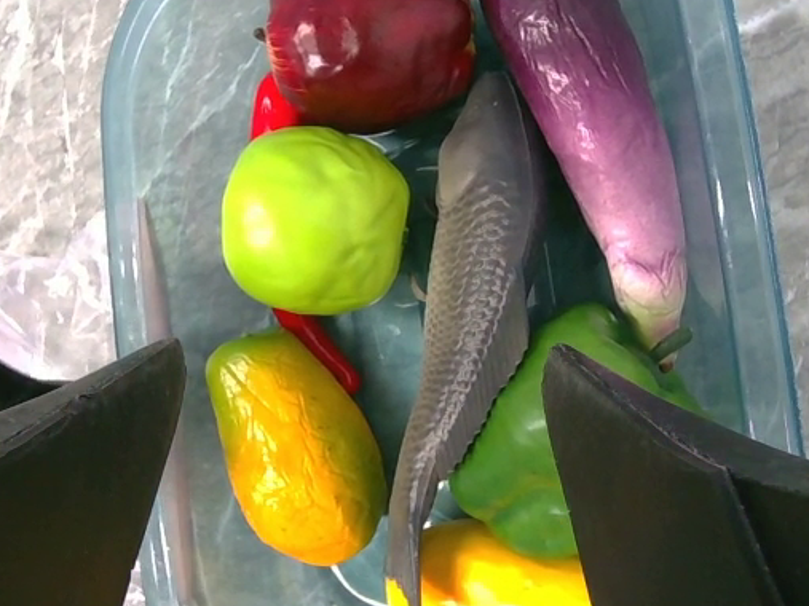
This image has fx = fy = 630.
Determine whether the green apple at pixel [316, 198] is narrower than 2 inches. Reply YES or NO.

NO

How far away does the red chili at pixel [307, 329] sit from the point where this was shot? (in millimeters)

305 millimeters

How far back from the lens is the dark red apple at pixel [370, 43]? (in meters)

0.233 meters

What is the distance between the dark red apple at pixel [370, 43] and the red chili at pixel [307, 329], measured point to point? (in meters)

0.137 meters

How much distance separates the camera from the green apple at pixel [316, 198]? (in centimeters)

22.8 centimeters

